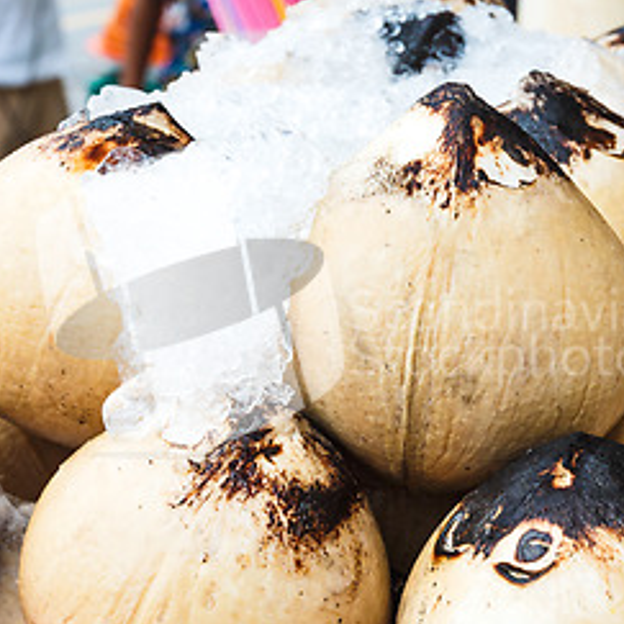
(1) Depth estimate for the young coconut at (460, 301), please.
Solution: Roughly 22 in from the viewpoint.
